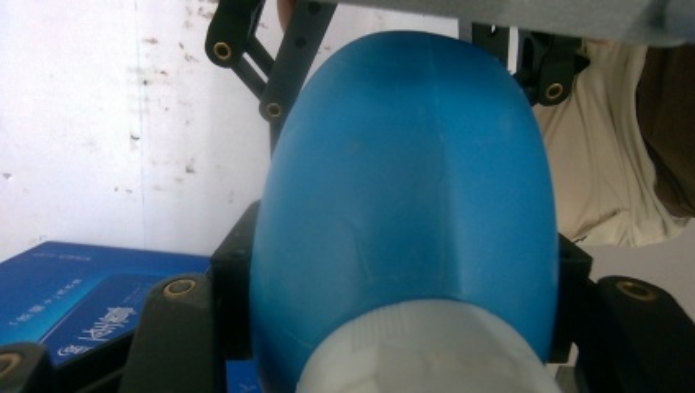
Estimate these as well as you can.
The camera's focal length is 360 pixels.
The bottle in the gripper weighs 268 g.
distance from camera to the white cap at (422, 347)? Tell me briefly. Around 50mm.
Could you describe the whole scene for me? A black jointed gripper is holding a smooth blue bottle with a whitish cap, seen from close up. A blue box with white writing lies at the lower left, next to a white surface with dark specks. Beige fabric and something dark brown are visible on the right.
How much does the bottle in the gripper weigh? 268 g
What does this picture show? It shows a close-up of a blue bottle with a whitish cap held between the black jaws of a gripper.
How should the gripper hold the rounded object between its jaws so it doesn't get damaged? Firmly but gently, without crushing it
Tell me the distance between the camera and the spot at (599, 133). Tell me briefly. About 423mm.
